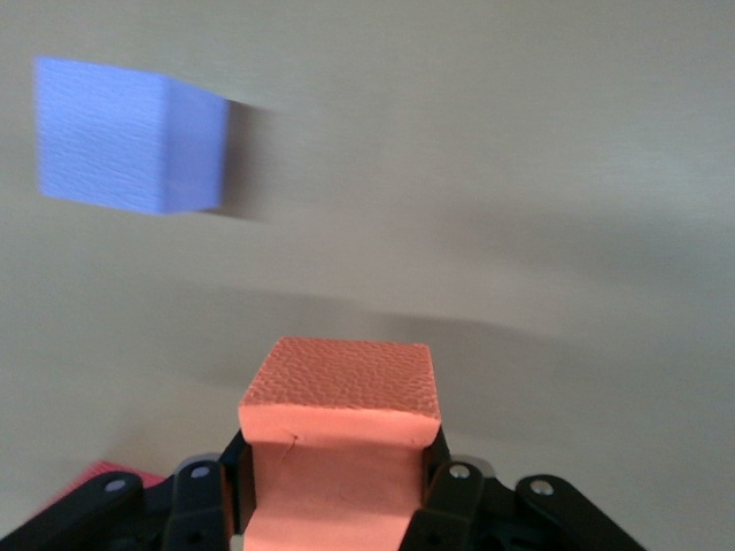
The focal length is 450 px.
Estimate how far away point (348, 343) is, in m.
0.185
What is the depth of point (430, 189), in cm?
23.8
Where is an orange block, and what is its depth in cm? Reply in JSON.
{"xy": [340, 413], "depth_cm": 13.3}
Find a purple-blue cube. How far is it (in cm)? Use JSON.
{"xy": [131, 140], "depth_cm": 19.4}
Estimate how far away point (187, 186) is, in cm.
22.2
